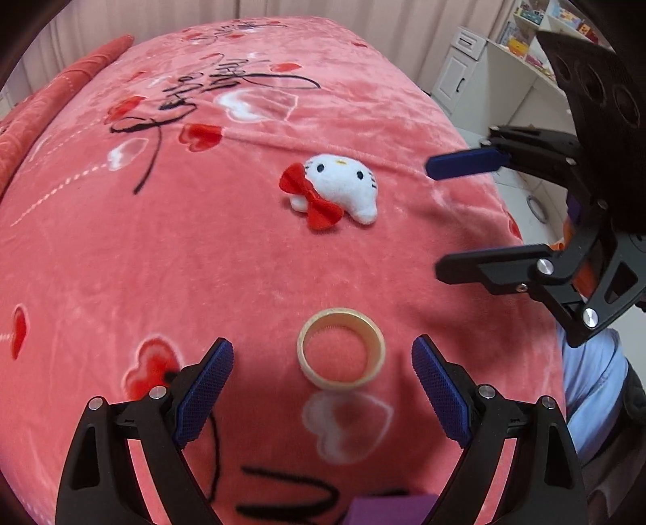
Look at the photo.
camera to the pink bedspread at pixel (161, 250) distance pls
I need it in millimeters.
148 millimetres
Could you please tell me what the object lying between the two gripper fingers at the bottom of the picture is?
A beige tape roll.
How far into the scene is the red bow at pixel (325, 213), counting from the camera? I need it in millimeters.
158 millimetres
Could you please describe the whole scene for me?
A pink bedspread with hearts and black lettering fills most of the view, with a beige ring and a white plush cat head with a red bow resting on it. Black gripper fingers with blue pads reach in from the bottom, and another similar gripper comes in from the right. Pale curtains, a white cabinet and shelves holding small items are in the background.
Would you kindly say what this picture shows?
A gripper is held over a pink, heart-patterned bedspread with a beige tape roll and a small white plush cat head with a red bow on it.
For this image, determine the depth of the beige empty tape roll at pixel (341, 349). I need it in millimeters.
136 millimetres
